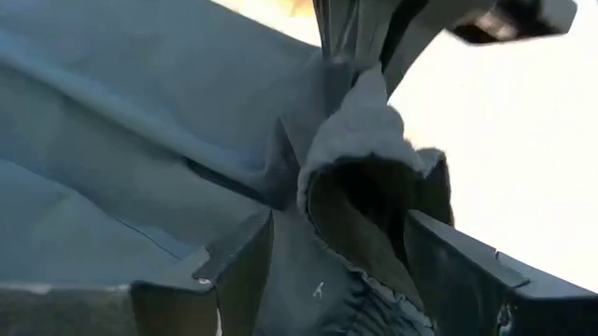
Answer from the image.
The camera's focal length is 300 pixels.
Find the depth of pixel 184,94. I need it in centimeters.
Approximately 22.7 cm.
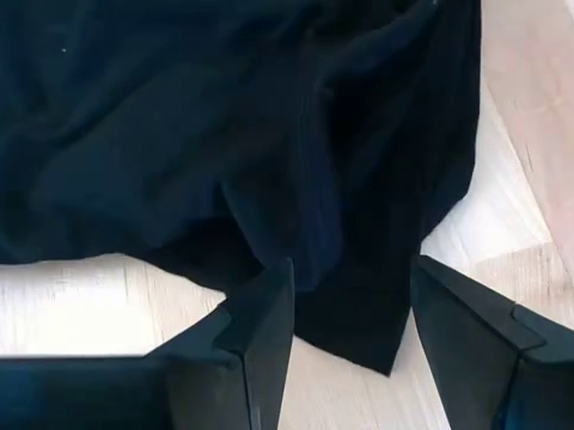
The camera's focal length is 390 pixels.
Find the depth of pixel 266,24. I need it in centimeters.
Approximately 19.3 cm.
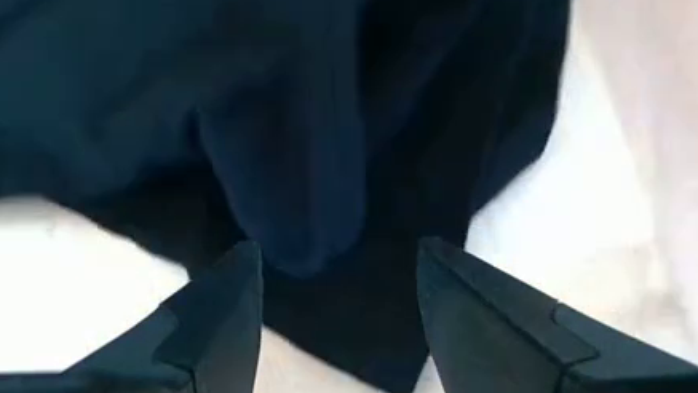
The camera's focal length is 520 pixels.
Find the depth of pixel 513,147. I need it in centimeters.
Approximately 17.2 cm.
